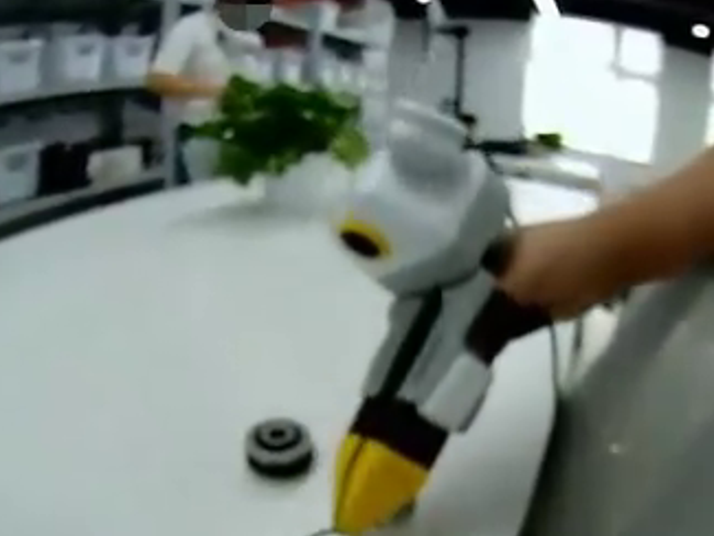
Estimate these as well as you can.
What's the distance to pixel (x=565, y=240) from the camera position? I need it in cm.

23.0

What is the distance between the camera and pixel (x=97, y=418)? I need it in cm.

30.3

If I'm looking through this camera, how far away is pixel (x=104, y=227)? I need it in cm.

93.7

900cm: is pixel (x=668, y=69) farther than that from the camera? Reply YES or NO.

NO

